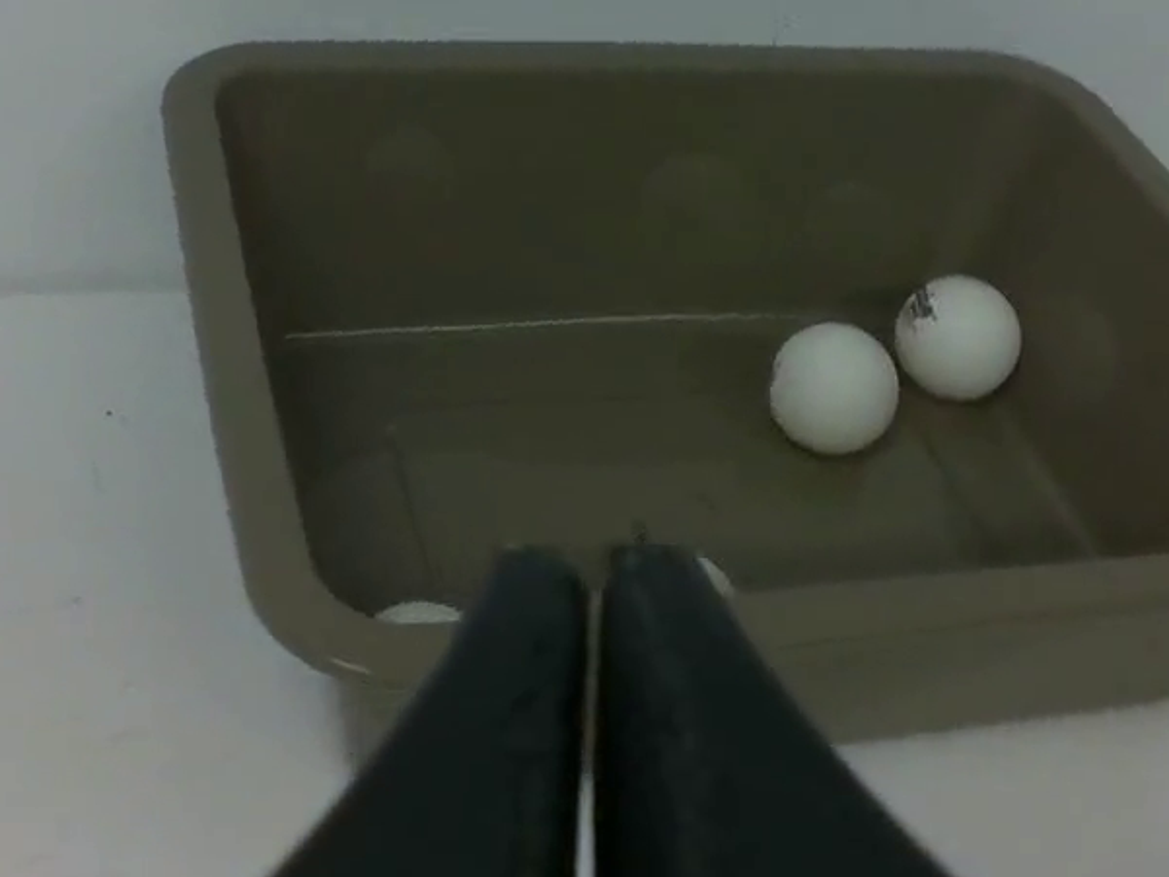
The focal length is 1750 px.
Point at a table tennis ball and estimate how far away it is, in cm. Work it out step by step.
Pixel: (833, 378)
Opposite edges: (833, 323), (833, 454)
Apparent size = 454 − 323 = 131 px
Real size ≈ 4.1 cm
Depth = focal length × real size ÷ apparent size = 1750 × 4.1 ÷ 131 = 54.8 cm
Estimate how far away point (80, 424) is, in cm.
51.4
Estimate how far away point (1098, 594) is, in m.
0.41
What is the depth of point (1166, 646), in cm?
46.4
